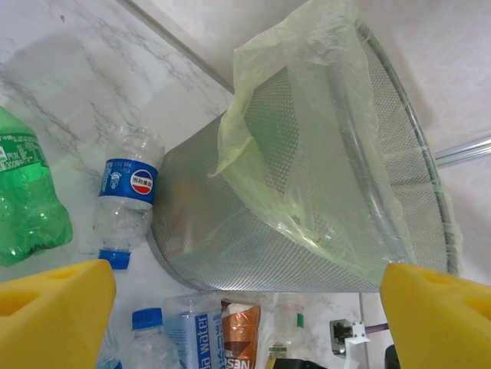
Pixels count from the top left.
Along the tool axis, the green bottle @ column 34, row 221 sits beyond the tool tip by 12.3 centimeters.
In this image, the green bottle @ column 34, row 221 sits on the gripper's left.
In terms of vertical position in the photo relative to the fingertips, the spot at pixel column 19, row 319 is further down.
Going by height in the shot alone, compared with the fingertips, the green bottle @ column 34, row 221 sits higher.
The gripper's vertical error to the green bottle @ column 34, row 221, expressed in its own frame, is 7.3 centimeters down.
